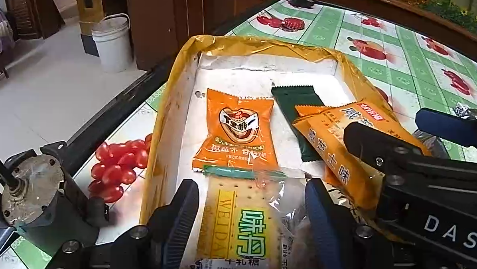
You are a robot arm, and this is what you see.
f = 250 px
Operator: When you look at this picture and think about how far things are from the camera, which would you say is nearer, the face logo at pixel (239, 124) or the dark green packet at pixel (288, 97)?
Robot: face logo
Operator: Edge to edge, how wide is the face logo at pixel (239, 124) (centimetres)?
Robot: 3.1
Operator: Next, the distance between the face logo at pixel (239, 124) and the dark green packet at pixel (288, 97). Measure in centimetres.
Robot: 7.2
